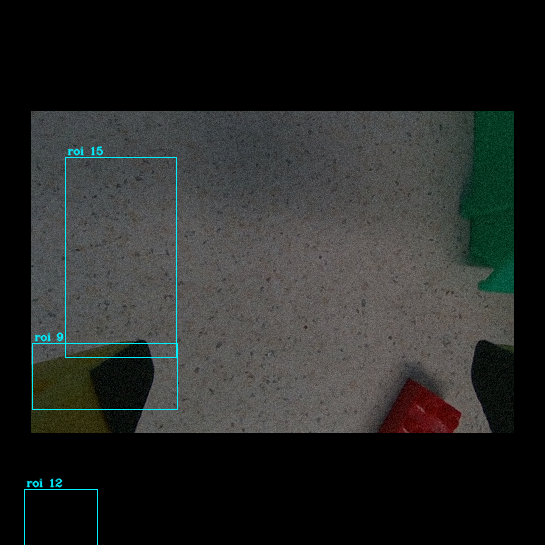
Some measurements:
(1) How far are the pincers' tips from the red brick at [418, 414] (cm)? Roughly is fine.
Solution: 15 cm away.
